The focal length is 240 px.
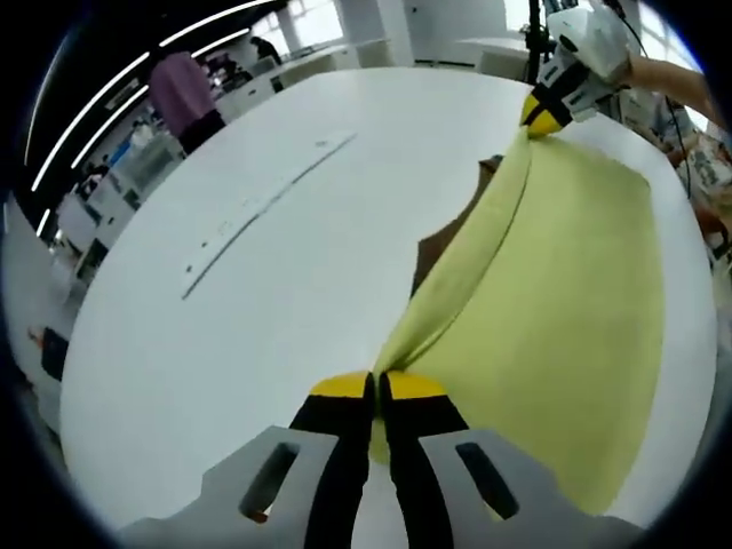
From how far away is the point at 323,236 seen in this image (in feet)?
0.653

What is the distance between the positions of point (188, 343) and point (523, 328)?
26.6 cm

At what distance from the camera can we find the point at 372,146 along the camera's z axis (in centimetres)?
26.7

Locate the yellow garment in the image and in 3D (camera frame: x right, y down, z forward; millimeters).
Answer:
[549, 286], at (112, 11, 128)

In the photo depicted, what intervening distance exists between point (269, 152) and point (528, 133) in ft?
1.229

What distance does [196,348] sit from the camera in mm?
162

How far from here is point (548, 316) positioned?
0.389ft

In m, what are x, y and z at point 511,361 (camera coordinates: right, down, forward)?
(0.075, 0.051, 0.112)

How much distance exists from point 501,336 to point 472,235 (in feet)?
0.237

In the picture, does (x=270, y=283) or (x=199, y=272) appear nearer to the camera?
(x=270, y=283)

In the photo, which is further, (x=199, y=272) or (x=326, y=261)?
(x=199, y=272)

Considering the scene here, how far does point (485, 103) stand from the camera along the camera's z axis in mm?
309

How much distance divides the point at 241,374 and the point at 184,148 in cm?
204.1

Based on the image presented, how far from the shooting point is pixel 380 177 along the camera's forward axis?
22.8 centimetres

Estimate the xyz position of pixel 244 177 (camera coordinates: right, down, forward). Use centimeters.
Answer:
(-19.4, -13.4, 30.0)

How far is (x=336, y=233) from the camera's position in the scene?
0.197 m

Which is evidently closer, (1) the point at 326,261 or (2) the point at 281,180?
(1) the point at 326,261

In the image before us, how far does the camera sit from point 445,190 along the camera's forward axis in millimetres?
202

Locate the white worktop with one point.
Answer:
(263,286)
